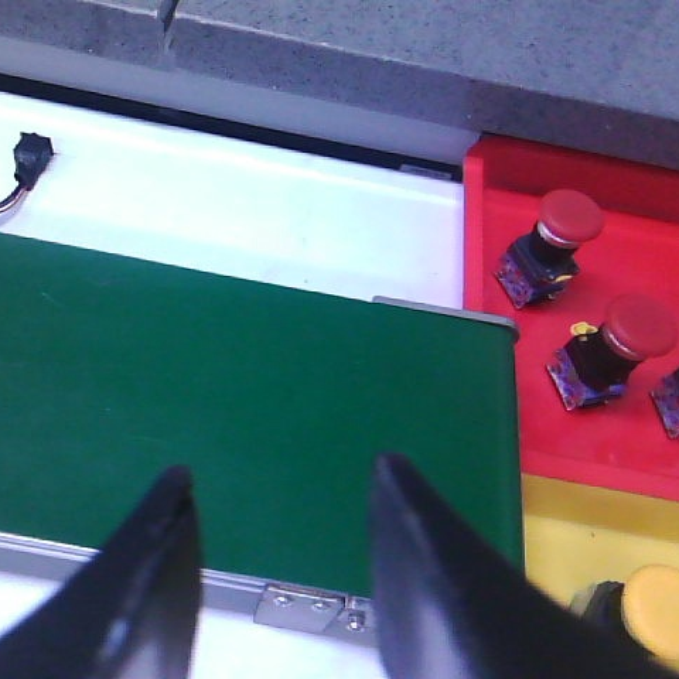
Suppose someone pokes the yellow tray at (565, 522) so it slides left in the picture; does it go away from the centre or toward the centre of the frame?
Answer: Toward the centre.
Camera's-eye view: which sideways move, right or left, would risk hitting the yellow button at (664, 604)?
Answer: Right.
